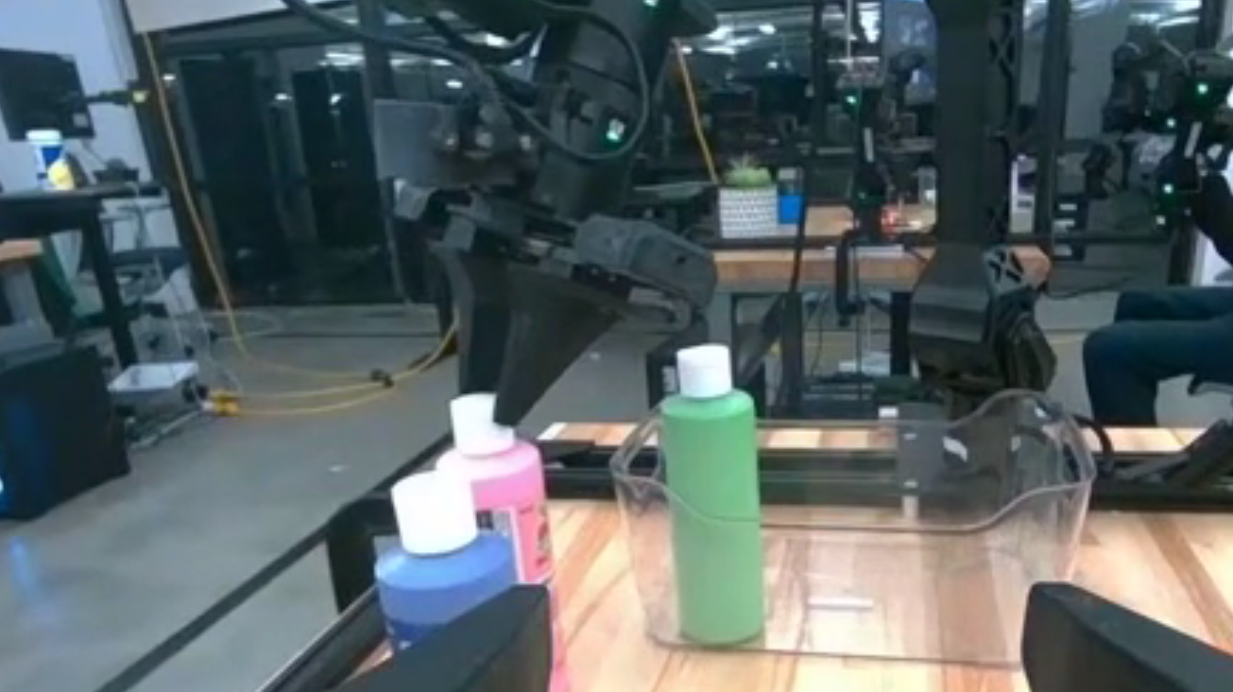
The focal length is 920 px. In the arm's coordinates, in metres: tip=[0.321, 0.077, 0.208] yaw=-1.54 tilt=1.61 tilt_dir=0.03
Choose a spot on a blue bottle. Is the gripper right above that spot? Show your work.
Blue bottle: at (446, 568)
Going straight down, the gripper lands: below the image
Gap right in the image ≈ -0.113 m
Gap up in the image ≈ 0.197 m
Image right, in the arm's axes = (cos(yaw), sin(yaw)) = (cos(-1.54), sin(-1.54)) = (0.031, -1.000)
Image up, in the arm's axes = (-sin(yaw), cos(yaw)) = (1.000, 0.031)
Move = gap right · image right + gap up · image up = -0.113 · (0.031, -1.000) + 0.197 · (1.000, 0.031) = (0.193, 0.119) m
Goal = tip + move = (0.321, 0.077) + (0.193, 0.119) = (0.514, 0.196) m
Distance to move = √(0.193² + 0.119²) = 0.227 m
Lined up (within 0.02 m)? 0.227 ≥ 0.02, so no
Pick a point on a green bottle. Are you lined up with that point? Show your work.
Green bottle: at (710, 423)
Going straight down, the gripper lands: below the image
Gap right in the image ≈ -0.022 m
Gap up in the image ≈ 0.349 m
Image right, in the arm's axes = (cos(yaw), sin(yaw)) = (cos(-1.54), sin(-1.54)) = (0.031, -1.000)
Image up, in the arm's axes = (-sin(yaw), cos(yaw)) = (1.000, 0.031)
Move = gap right · image right + gap up · image up = -0.022 · (0.031, -1.000) + 0.349 · (1.000, 0.031) = (0.348, 0.033) m
Goal = tip + move = (0.321, 0.077) + (0.348, 0.033) = (0.669, 0.110) m
Distance to move = √(0.348² + 0.033²) = 0.350 m
Lined up (within 0.02 m)? 0.350 ≥ 0.02, so no
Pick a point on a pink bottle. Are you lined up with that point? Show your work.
Pink bottle: at (503, 466)
Going straight down, the gripper lands: below the image
Gap right in the image ≈ -0.118 m
Gap up in the image ≈ 0.304 m
Image right, in the arm's axes = (cos(yaw), sin(yaw)) = (cos(-1.54), sin(-1.54)) = (0.031, -1.000)
Image up, in the arm's axes = (-sin(yaw), cos(yaw)) = (1.000, 0.031)
Move = gap right · image right + gap up · image up = -0.118 · (0.031, -1.000) + 0.304 · (1.000, 0.031) = (0.300, 0.127) m
Goal = tip + move = (0.321, 0.077) + (0.300, 0.127) = (0.621, 0.204) m
Distance to move = √(0.300² + 0.127²) = 0.326 m
Lined up (within 0.02 m)? 0.326 ≥ 0.02, so no
